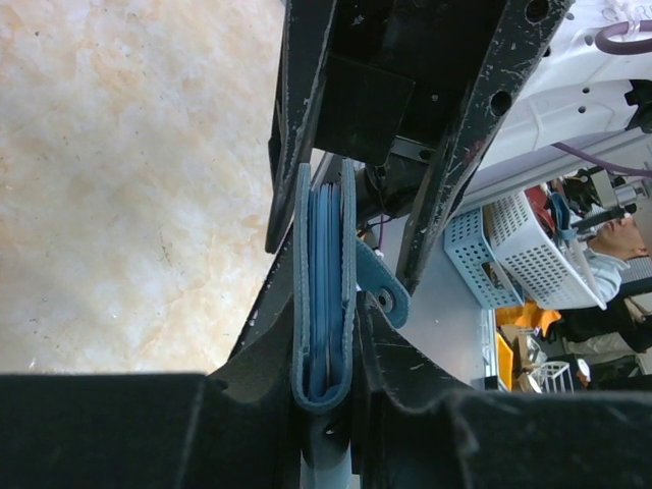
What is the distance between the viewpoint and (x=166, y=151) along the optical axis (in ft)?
1.244

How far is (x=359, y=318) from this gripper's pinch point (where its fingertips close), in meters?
0.033

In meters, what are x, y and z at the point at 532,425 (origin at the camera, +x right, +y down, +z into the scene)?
(0.015, 0.013, 0.032)

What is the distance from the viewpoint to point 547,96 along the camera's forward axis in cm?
42.8

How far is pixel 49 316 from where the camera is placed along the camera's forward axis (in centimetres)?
26.2

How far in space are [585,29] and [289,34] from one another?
0.840 feet

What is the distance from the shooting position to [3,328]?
0.790 feet

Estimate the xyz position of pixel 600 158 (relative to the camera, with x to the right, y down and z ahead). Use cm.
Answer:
(40.7, -12.8, 64.2)

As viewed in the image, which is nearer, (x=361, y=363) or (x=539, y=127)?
(x=361, y=363)

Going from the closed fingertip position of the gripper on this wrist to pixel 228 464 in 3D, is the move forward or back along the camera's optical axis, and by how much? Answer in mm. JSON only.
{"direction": "back", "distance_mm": 107}

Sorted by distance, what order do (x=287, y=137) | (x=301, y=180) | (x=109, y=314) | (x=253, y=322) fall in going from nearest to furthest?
(x=301, y=180)
(x=287, y=137)
(x=109, y=314)
(x=253, y=322)

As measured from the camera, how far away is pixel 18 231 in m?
0.263

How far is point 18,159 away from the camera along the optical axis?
277 millimetres

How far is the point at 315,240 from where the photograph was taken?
111 mm

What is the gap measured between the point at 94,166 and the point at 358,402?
11.77 inches

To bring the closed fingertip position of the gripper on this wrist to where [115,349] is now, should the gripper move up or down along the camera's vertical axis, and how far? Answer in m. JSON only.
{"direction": "down", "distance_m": 0.049}

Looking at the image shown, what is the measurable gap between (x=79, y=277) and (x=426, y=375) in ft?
0.883

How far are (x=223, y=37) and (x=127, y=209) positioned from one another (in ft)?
0.910

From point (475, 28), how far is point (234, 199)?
0.986 feet

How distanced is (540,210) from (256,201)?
673mm

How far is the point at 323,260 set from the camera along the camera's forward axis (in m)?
0.107

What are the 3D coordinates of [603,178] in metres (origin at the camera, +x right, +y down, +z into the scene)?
(0.583, -0.138, 0.908)

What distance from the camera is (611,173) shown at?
3.017 ft

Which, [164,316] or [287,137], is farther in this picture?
[164,316]

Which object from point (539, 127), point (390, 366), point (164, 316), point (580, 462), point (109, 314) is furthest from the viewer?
point (539, 127)

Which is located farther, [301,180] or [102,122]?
[102,122]

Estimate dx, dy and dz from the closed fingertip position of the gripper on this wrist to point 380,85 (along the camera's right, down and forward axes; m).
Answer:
(0.021, -0.089, 0.041)
